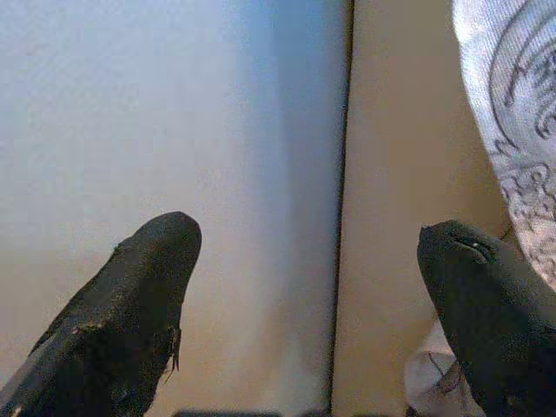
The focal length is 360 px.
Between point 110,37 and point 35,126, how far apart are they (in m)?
0.064

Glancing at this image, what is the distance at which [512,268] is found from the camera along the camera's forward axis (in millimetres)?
71

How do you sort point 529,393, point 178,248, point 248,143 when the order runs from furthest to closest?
1. point 248,143
2. point 178,248
3. point 529,393

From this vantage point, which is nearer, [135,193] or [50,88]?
[50,88]

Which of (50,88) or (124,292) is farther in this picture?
(50,88)

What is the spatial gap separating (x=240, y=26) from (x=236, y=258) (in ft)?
0.684

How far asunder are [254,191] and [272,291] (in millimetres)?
146

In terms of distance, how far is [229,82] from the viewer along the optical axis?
10.25 inches

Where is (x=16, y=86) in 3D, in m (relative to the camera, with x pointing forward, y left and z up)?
(0.183, 0.136, 0.064)

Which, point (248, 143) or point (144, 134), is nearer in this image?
point (144, 134)

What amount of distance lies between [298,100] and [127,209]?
0.549ft

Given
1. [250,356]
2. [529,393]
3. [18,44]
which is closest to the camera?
[529,393]

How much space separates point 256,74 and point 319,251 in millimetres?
240

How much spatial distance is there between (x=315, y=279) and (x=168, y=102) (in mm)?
309

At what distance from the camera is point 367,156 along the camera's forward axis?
1.106 feet

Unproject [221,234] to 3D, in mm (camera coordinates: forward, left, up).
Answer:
(329, 54, -21)

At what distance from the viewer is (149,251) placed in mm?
78

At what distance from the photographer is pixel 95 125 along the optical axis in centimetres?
21.5

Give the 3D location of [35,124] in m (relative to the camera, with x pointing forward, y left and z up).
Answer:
(0.195, 0.135, 0.048)

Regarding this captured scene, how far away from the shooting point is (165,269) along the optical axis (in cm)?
7.9

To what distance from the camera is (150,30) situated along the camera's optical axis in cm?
21.0

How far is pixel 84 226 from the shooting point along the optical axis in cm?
23.9

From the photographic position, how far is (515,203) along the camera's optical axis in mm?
193
